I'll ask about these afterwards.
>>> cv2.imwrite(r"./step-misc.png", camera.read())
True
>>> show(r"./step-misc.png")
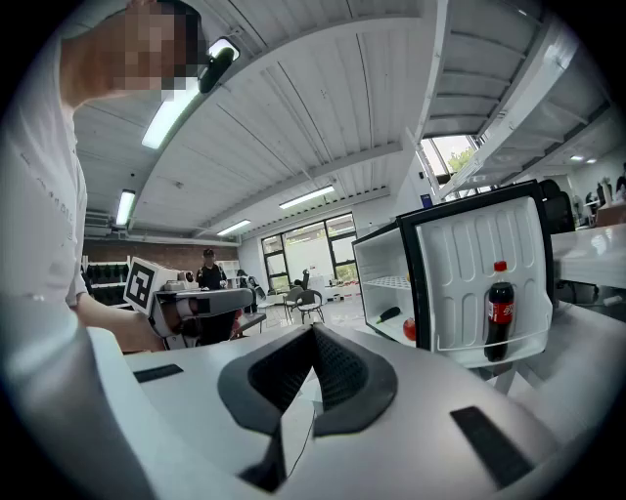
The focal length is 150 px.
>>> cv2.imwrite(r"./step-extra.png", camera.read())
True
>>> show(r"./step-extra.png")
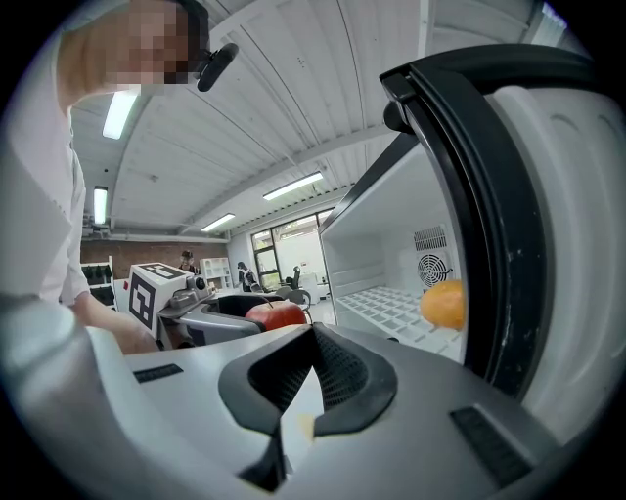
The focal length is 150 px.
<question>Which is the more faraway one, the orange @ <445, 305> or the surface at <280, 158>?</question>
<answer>surface at <280, 158></answer>
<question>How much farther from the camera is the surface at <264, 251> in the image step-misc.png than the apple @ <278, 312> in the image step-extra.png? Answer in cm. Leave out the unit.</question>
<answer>414</answer>
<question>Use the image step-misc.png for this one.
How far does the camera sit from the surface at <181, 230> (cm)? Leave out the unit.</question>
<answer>342</answer>
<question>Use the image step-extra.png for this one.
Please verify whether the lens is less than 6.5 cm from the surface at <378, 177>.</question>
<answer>No</answer>
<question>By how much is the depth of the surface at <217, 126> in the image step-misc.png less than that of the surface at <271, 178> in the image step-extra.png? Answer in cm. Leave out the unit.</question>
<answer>113</answer>
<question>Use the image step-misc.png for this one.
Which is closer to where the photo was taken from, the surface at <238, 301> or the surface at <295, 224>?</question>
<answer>surface at <238, 301></answer>
